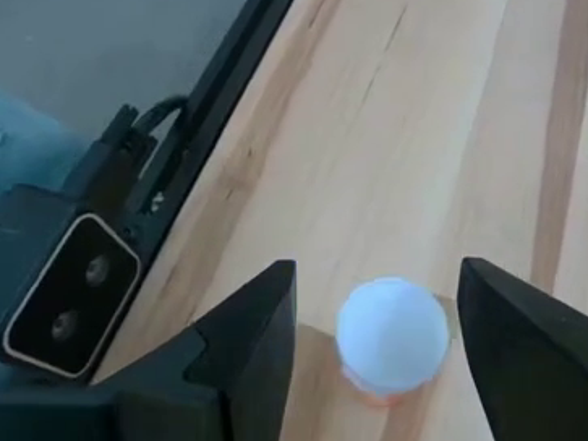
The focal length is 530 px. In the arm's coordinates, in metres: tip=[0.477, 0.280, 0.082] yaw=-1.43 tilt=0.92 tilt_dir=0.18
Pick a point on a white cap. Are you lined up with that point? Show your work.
White cap: at (394, 334)
Going straight down, the gripper lands at: (380, 312)
Error right in the picture ~ 0.002 m
Error up in the picture ~ -0.005 m
Picture right, in the arm's axes = (cos(yaw), sin(yaw)) = (cos(-1.43), sin(-1.43)) = (0.140, -0.990)
Picture up, in the arm's axes = (-sin(yaw), cos(yaw)) = (0.990, 0.140)
Move = error right * picture right + error up * picture up = 0.002 * (0.140, -0.990) + (-0.005) * (0.990, 0.140) = (-0.005, -0.003) m
New position = tip + move = (0.477, 0.280) + (-0.005, -0.003) = (0.472, 0.277) m
Distance to move = sqrt((-0.005)**2 + (-0.003)**2) = 0.006 m
Lined up (within 0.02 m)? 0.006 < 0.02, so yes
